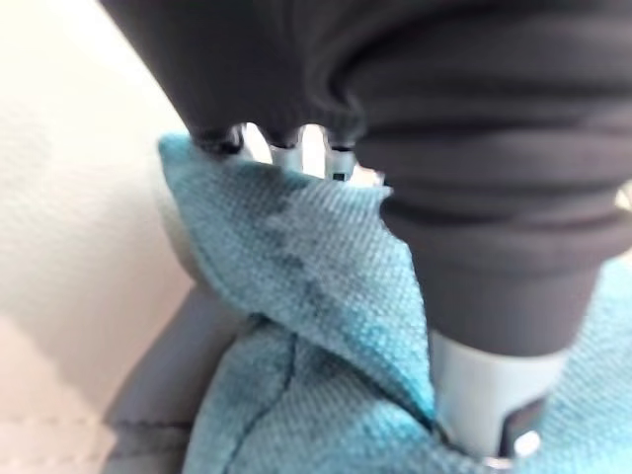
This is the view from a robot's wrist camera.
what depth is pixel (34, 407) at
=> 0.082 m.
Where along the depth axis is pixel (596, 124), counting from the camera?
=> 0.041 m.
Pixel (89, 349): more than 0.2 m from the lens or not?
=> No.
